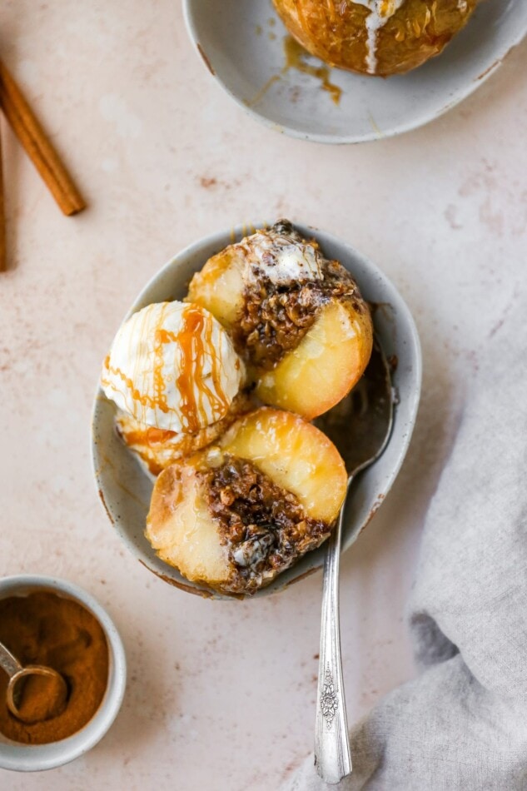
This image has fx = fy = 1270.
Tell me which of the point at (x=187, y=149) and the baked apple half at (x=288, y=318) sits nearer to the lens.
(A) the point at (x=187, y=149) (B) the baked apple half at (x=288, y=318)
=> B
Tell me which of the point at (x=286, y=72) and the scoop of vanilla ice cream at (x=172, y=368) sits nearer to the lens.
(A) the scoop of vanilla ice cream at (x=172, y=368) (B) the point at (x=286, y=72)
=> A
Where along the depth axis is the silver spoon at (x=358, y=453), counting from the camera?
(A) 251 mm (B) 118 mm (C) 1129 mm (D) 532 mm
=> D
